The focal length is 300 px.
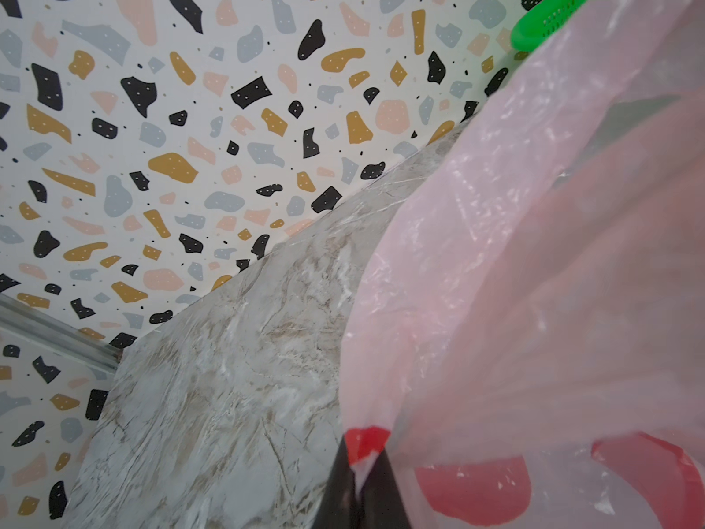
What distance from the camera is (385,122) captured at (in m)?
0.51

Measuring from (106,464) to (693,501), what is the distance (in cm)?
60.4

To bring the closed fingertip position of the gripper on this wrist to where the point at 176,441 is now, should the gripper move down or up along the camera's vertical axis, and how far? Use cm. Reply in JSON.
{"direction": "down", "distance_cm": 15.4}

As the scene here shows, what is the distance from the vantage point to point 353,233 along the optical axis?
1.511 feet

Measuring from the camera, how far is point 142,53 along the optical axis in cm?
39.5

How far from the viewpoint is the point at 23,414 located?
470mm

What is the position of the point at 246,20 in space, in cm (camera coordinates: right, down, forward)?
(-13.5, -29.1, 40.2)

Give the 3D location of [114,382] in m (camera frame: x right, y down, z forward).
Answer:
(-0.422, 0.197, 0.537)

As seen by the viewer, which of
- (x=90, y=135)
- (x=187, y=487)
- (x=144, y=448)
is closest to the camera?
(x=187, y=487)

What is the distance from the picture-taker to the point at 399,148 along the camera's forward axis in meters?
0.54

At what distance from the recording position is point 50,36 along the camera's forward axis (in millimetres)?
368

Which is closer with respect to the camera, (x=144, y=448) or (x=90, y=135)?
(x=144, y=448)

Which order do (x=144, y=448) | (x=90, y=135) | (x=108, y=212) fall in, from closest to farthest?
(x=144, y=448), (x=90, y=135), (x=108, y=212)

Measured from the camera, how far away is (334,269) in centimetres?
43.1

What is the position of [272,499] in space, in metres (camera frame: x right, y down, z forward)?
(-0.074, 0.204, 0.269)

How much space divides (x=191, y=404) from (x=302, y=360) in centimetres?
18.0

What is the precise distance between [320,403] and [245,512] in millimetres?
111

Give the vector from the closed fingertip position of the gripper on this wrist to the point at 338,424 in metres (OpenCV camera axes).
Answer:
(-0.017, 0.090, 0.191)

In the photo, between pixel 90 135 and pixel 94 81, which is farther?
pixel 90 135

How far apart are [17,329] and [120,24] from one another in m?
0.48

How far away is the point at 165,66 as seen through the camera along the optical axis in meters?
0.41

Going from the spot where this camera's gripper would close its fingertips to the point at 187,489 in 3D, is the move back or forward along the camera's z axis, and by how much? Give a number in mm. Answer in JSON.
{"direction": "forward", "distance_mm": 230}

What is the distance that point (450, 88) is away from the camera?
50.6 centimetres

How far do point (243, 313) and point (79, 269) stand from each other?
11.57 inches

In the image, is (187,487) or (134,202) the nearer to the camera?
(187,487)

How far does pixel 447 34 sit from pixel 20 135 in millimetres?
598

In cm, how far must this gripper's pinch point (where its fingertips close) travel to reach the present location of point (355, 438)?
1.3
